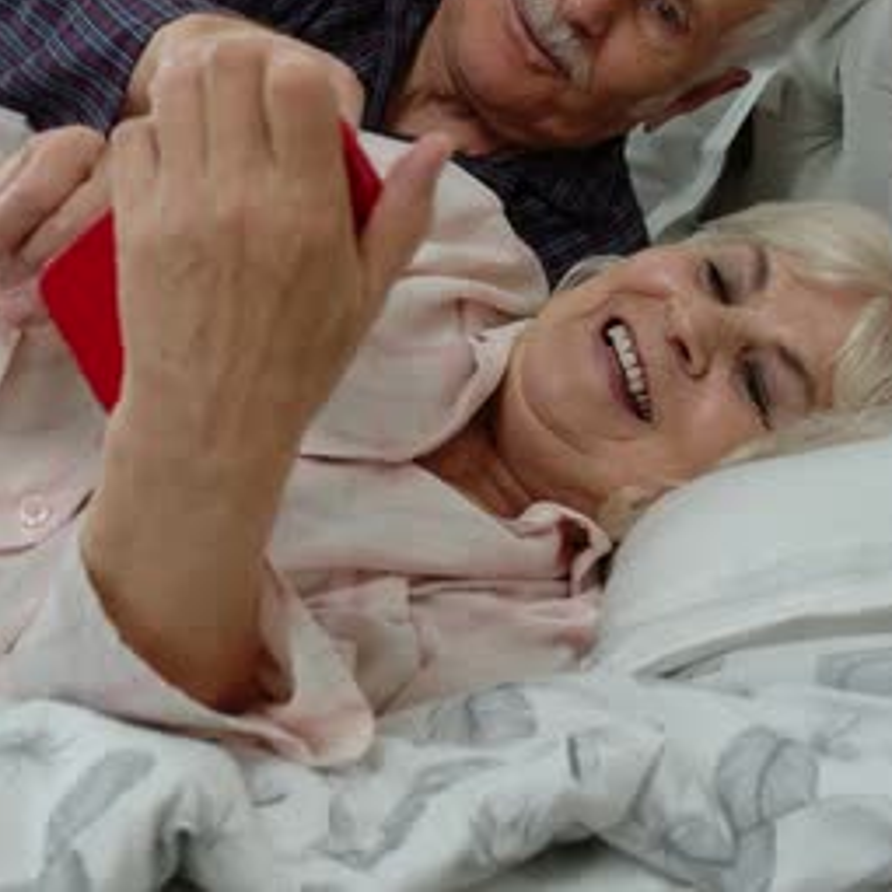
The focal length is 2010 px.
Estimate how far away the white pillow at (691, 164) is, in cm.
176.6
